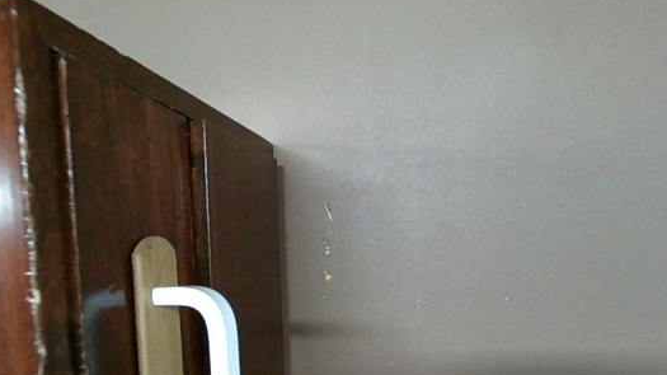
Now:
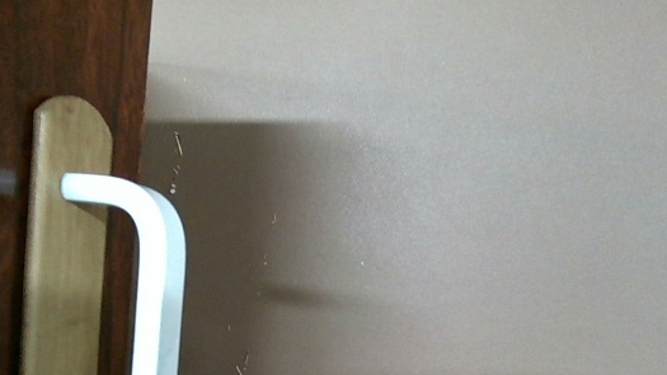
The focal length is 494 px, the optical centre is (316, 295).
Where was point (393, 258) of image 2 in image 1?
[535, 292]
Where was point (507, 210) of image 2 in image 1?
[635, 242]
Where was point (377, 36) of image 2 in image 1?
[503, 106]
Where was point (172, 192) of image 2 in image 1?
[327, 253]
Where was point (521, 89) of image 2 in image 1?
[637, 140]
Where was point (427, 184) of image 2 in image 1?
[560, 227]
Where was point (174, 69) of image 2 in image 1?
[319, 147]
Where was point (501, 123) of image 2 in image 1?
[622, 170]
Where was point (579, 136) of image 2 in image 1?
out of view
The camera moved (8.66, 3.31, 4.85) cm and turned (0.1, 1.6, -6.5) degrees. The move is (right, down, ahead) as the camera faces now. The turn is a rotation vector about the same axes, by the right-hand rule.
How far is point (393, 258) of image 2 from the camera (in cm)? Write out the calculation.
Match in image 1: (535, 292)
Lens distortion: small
Without the rotation = (535, 292) rotated by (-0.1, -1.6, 6.5) degrees = (518, 317)
Parallax in x = 518 - 393 = 125 px
Pixels from centre = 518 - 316 = 202 px
Depth = (focal length · move right - pixels from centre · move ahead) / parallax = (494 · 8.66 - 202 · 4.85) / 125 = (4278.04 - 979.7) / 125 = 3298.34 / 125 = 26.4 cm
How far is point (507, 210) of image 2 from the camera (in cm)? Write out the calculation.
Match in image 1: (635, 242)
Lens distortion: small
Without the rotation = (635, 242) rotated by (-0.1, -1.6, 6.5) degrees = (620, 279)
Parallax in x = 620 - 507 = 113 px
Pixels from centre = 620 - 316 = 304 px
Depth = (focal length · move right - pixels from centre · move ahead) / parallax = (494 · 8.66 - 304 · 4.85) / 113 = (4278.04 - 1474.4) / 113 = 2803.64 / 113 = 24.8 cm
